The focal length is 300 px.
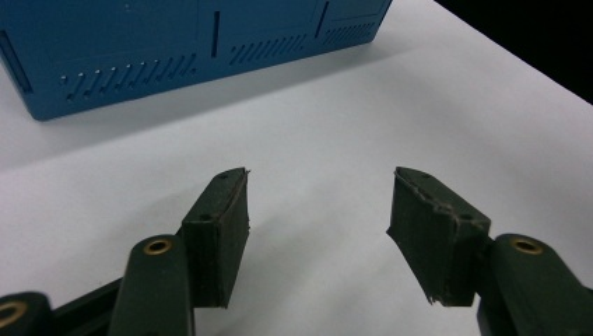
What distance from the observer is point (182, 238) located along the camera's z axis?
6.8 cm

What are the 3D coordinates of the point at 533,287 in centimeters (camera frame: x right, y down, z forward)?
(4.1, 2.0, 5.2)

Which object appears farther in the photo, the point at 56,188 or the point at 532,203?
the point at 532,203

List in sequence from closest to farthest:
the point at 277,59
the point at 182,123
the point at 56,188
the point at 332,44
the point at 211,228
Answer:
the point at 211,228 → the point at 56,188 → the point at 182,123 → the point at 277,59 → the point at 332,44

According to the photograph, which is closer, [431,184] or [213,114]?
[431,184]

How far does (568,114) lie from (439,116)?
17.6cm

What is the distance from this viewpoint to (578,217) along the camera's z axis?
7.69 inches

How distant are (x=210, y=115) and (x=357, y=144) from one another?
8.5 centimetres

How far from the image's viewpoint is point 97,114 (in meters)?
0.141

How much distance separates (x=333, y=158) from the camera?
167mm

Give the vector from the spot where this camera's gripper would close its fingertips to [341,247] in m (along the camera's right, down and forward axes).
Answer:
(0.011, 0.027, 0.020)

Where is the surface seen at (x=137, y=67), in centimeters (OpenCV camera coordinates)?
(-7.4, -4.7, 14.1)

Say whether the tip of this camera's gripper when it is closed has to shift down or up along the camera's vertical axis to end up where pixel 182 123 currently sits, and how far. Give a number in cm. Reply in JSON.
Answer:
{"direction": "up", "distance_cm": 3.0}

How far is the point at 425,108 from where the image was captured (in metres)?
0.228

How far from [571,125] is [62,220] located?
389mm

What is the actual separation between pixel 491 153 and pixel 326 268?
164 mm

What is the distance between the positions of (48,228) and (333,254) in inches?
4.20

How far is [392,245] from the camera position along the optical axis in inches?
5.56

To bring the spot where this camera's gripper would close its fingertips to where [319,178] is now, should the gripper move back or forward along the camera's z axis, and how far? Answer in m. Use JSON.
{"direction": "forward", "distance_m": 0.041}

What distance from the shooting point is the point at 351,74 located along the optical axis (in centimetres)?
22.8

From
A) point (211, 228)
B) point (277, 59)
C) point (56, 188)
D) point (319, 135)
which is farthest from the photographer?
point (277, 59)

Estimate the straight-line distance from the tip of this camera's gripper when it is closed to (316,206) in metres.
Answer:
0.032

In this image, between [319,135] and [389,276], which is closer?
[389,276]

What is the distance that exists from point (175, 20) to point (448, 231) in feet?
0.457

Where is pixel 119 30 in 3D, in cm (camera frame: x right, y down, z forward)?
(-7.3, -5.7, 12.4)

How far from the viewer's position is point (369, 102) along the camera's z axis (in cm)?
21.1

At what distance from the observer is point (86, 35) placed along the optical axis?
0.385ft
